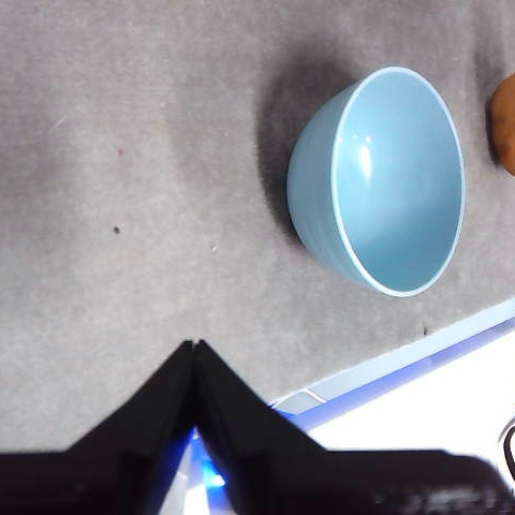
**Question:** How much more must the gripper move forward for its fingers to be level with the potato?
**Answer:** approx. 32.0 centimeters

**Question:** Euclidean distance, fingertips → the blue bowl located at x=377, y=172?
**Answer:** approx. 24.8 centimeters

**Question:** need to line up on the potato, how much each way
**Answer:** right: 26.2 centimeters, then up: 5.5 centimeters

